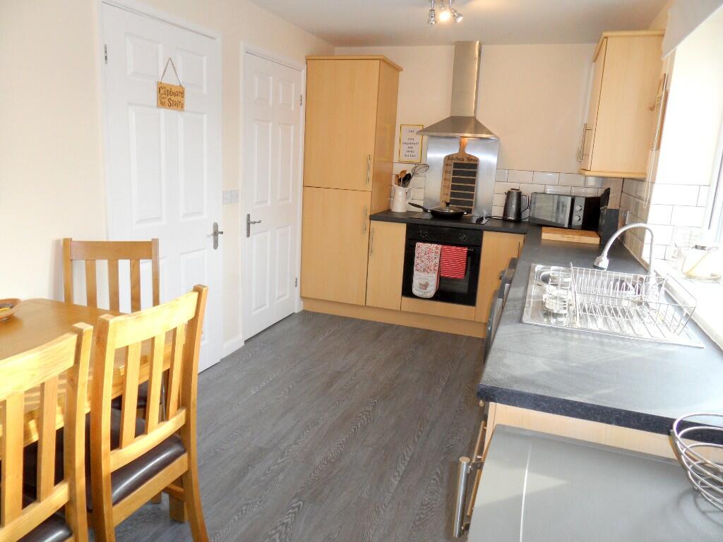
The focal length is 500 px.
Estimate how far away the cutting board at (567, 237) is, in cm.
322.0
